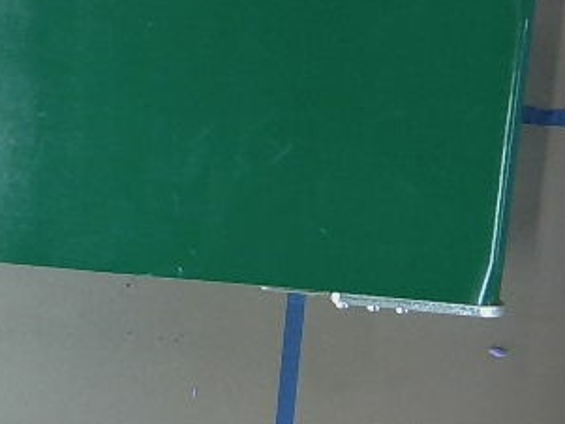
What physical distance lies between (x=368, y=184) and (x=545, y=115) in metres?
0.13

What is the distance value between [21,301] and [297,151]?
185mm

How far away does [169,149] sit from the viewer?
394 millimetres

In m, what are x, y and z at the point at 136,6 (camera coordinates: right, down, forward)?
(-0.066, -0.092, 0.381)

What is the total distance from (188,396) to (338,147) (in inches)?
7.04

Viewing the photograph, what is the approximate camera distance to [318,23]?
386 mm

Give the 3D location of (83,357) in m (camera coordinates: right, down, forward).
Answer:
(-0.110, 0.080, 0.483)

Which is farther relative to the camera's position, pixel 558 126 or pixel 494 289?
pixel 558 126

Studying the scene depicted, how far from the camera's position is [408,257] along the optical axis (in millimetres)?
409

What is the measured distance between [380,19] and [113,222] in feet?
0.50

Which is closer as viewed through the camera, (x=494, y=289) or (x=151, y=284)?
(x=494, y=289)

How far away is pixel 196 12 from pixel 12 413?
25.3 centimetres

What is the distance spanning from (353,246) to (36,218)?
14.7cm

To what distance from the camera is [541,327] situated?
1.620 ft

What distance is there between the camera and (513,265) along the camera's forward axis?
0.49m

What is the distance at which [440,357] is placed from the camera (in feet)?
1.62

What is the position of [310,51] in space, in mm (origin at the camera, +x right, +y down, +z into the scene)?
(13, -73, 389)

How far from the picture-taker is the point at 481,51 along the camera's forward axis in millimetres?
394

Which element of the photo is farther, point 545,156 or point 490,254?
point 545,156

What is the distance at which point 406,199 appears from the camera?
15.94 inches

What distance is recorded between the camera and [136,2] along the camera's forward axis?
0.38 m
